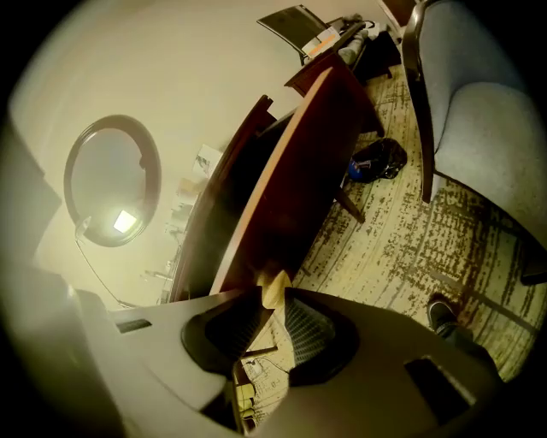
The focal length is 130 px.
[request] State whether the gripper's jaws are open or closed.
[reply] Partly open
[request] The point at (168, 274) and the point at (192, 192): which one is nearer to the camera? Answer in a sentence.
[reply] It's the point at (192, 192).
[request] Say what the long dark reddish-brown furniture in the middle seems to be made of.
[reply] It seems to be made of wood.
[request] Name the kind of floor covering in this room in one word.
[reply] Carpet
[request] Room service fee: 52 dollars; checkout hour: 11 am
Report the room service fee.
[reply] 52 dollars
